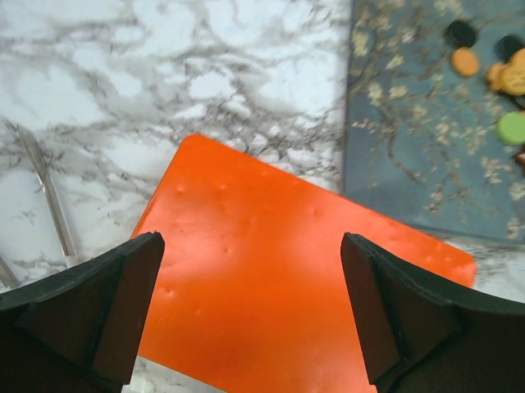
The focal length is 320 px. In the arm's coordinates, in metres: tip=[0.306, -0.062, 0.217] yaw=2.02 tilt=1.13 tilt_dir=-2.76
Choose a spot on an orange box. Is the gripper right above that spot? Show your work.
Orange box: at (250, 314)
Where the gripper would land: (234, 261)
Error right in the image ≈ 0.015 m
Error up in the image ≈ -0.045 m
Image right, in the arm's axes = (cos(yaw), sin(yaw)) = (cos(2.02), sin(2.02)) = (-0.434, 0.901)
Image up, in the arm's axes = (-sin(yaw), cos(yaw)) = (-0.901, -0.434)
Move = error right * image right + error up * image up = 0.015 * (-0.434, 0.901) + (-0.045) * (-0.901, -0.434) = (0.034, 0.033) m
Goal = tip + move = (0.306, -0.062) + (0.034, 0.033) = (0.340, -0.029) m
Length of the move = sqrt(0.034^2 + 0.033^2) = 0.047 m
Lined up (within 0.02 m)? 0.047 >= 0.02, so no
